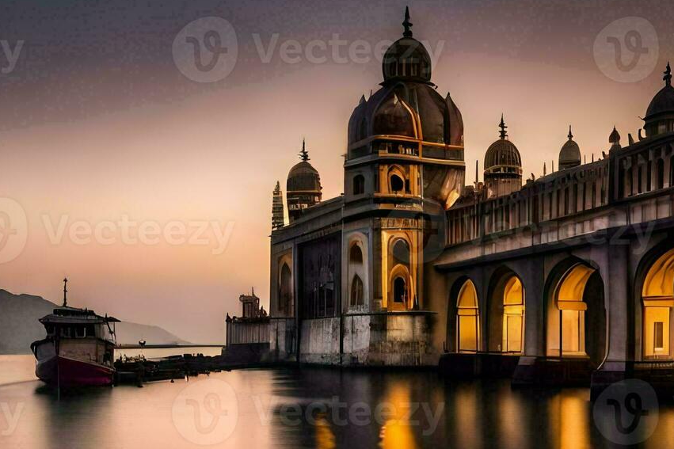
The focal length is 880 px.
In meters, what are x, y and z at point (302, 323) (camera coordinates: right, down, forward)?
(-2.72, 7.87, 69.98)

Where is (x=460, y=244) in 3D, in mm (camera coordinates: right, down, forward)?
(7277, 1203, 53363)

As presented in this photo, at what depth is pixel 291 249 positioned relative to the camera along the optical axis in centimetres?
7474

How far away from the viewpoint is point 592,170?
3857 cm

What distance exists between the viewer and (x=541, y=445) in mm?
21283

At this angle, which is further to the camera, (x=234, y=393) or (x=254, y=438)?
(x=234, y=393)

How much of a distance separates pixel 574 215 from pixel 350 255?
23.2 meters

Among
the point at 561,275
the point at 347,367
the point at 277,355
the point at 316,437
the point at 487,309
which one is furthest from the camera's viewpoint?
the point at 277,355

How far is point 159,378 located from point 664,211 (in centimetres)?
3528

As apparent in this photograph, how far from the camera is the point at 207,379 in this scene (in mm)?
56996

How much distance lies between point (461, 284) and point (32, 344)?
27.3 metres

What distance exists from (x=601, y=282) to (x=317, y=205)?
26454mm

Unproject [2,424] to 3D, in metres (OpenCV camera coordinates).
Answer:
(-12.06, 7.21, 30.86)

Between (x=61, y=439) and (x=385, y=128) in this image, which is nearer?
(x=61, y=439)

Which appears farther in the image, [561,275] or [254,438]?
[561,275]

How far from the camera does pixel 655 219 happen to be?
33025 mm

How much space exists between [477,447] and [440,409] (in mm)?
10027

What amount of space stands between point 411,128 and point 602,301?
18223 millimetres

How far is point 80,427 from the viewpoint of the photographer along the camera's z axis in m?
28.4

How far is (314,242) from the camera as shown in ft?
231

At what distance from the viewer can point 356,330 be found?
58.6 m

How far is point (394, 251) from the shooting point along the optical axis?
5720 cm

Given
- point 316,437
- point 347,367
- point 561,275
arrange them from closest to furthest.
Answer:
point 316,437, point 561,275, point 347,367
